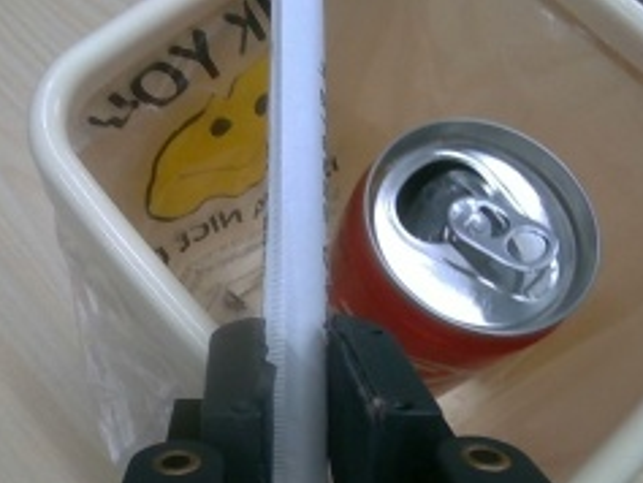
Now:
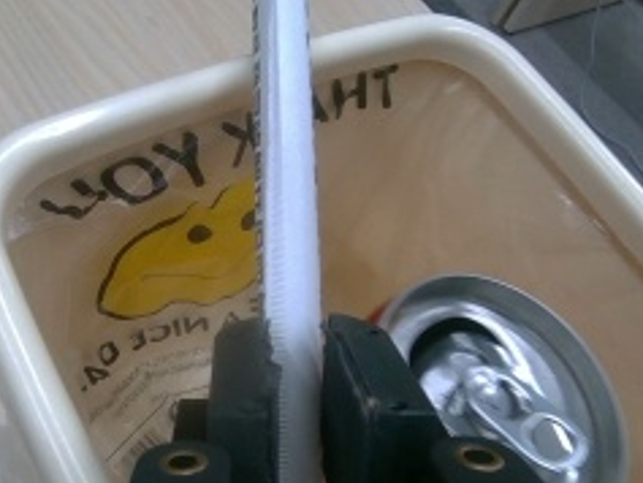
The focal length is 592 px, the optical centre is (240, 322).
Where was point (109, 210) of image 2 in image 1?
[143, 116]
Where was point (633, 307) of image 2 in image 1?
[624, 102]
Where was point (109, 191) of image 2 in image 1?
[140, 99]
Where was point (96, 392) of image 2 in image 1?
hidden
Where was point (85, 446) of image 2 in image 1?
[184, 293]
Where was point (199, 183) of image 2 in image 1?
[214, 75]
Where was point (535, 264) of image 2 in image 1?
[530, 84]
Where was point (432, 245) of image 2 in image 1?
[433, 92]
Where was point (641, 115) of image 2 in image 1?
out of view
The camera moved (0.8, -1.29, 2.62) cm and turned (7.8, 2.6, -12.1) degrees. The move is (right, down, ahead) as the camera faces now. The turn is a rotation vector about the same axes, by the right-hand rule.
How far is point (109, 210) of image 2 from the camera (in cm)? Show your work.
In image 1: (143, 116)
Lens distortion: small
Without the rotation = (143, 116) rotated by (-7.8, -2.6, 12.1) degrees = (155, 183)
Shift in x = 155 - 109 = 46 px
Pixels from centre = 155 - 240 = -85 px
Depth = (focal length * move right - pixels from centre * move ahead) / shift = (592 * 0.8 - (-85) * 2.62) / 46 = (473.6 - (-222.7)) / 46 = 696.3 / 46 = 15.1 cm
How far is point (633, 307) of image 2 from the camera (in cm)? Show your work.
In image 1: (624, 102)
Lens distortion: small
Without the rotation = (624, 102) rotated by (-7.8, -2.6, 12.1) degrees = (603, 270)
Shift in y = 270 - 307 = -37 px
Pixels from centre = 270 - 322 = -52 px
Depth = (focal length * move down - pixels from centre * move ahead) / shift = (592 * (-1.29) - (-52) * 2.62) / (-37) = (-763.68 - (-136.24)) / (-37) = -627.44 / (-37) = 17.0 cm
